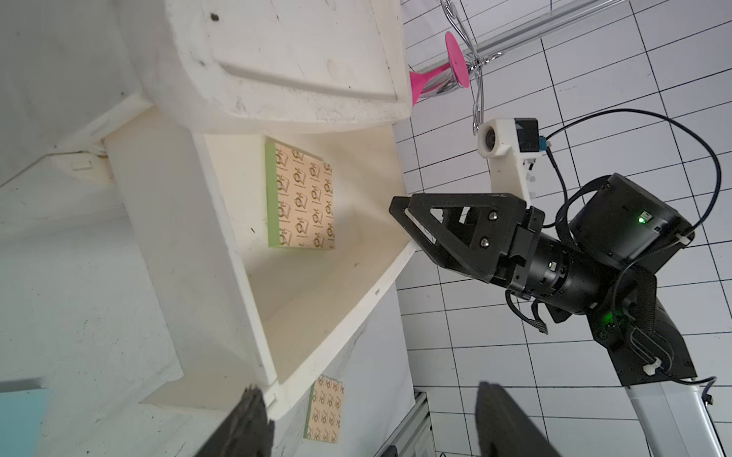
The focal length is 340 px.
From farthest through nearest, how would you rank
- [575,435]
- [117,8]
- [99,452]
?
[575,435] → [99,452] → [117,8]

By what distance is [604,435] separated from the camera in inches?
27.05

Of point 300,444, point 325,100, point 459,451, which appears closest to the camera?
point 325,100

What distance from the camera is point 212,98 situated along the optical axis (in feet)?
0.397

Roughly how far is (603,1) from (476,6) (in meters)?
0.261

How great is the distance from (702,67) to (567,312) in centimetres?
65.6

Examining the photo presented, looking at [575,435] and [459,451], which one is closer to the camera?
[575,435]

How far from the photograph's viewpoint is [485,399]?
0.091m

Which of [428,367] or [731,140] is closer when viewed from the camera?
[731,140]

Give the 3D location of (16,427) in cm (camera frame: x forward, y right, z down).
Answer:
(23.6, -23.5, 12.4)

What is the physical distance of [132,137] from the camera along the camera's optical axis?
158 millimetres

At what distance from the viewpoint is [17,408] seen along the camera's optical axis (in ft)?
0.783

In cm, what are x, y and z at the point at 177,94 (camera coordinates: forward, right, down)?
(11.8, -6.7, -4.5)

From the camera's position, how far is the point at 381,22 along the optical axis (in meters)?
0.323

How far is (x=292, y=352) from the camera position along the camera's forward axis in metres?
0.191

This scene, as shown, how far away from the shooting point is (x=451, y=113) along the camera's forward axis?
0.820 meters

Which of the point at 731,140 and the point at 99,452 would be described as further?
the point at 731,140

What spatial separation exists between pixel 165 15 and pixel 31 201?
148 mm

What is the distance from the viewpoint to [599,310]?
0.289m

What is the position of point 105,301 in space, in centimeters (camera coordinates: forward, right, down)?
(29.8, -22.5, 5.9)

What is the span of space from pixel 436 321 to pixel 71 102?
801mm

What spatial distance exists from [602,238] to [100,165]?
33.9 cm

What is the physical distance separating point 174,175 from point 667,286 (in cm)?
81.8
